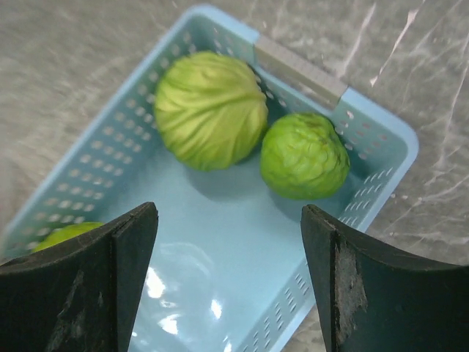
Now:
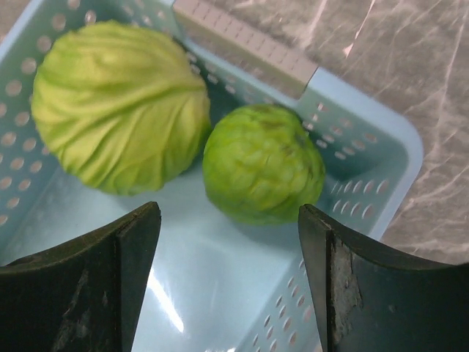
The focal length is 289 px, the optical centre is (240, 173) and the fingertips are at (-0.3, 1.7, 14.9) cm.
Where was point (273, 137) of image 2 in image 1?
[314, 132]
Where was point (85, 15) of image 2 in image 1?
[189, 46]
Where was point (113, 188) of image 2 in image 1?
[197, 161]
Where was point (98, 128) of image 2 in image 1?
[198, 117]
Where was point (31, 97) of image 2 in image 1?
[153, 96]
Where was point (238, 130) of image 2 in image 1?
[290, 125]
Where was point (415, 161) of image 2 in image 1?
[412, 152]
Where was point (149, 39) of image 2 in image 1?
[233, 63]
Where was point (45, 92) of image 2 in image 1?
[168, 91]
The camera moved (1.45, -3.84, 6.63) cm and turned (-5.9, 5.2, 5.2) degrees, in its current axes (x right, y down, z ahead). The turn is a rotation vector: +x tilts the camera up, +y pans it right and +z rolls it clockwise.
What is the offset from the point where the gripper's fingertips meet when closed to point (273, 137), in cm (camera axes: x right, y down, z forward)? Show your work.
In image 1: (314, 132)
Lens distortion: small
With the camera's turn undone = (314, 132) rotated by (5.9, -5.2, -5.2) degrees = (283, 97)
Parallax in y = 97 - 137 = -40 px
Pixels from centre = 97 - 173 = -76 px
Depth = (focal length * move down - pixels from centre * move ahead) / parallax = (289 * (-3.84) - (-76) * 6.63) / (-40) = (-1109.76 - (-503.88)) / (-40) = -605.88 / (-40) = 15.1 cm
Right of the camera = (x - centre x) * depth / focal length = (273 - 240) * 15.1 / 289 = 1.7 cm
Down from the camera = (y - centre y) * depth / focal length = (137 - 173) * 15.1 / 289 = -1.9 cm
Offset = (right, down, depth) - fingertips = (1.7, -1.9, 15.1) - (-0.3, 1.7, 14.9) = (2.0, -3.6, 0.2) cm
If I closed now, would that point be between the fingertips? no
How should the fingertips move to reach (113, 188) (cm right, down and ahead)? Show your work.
In image 1: (197, 161)
Lens distortion: small
With the camera's turn undone = (197, 161) rotated by (5.9, -5.2, -5.2) degrees = (167, 136)
Parallax in x = 167 - 113 = 54 px
Pixels from centre = 167 - 240 = -73 px
Depth = (focal length * move right - pixels from centre * move ahead) / parallax = (289 * 1.45 - (-73) * 6.63) / 54 = (419.05 - (-483.99)) / 54 = 903.04 / 54 = 16.7 cm
Right of the camera = (x - centre x) * depth / focal length = (113 - 240) * 16.7 / 289 = -7.3 cm
Down from the camera = (y - centre y) * depth / focal length = (188 - 173) * 16.7 / 289 = 0.9 cm
Offset = (right, down, depth) - fingertips = (-7.3, 0.9, 16.7) - (-0.3, 1.7, 14.9) = (-7.0, -0.8, 1.8) cm
If I closed now, would that point be between the fingertips? no
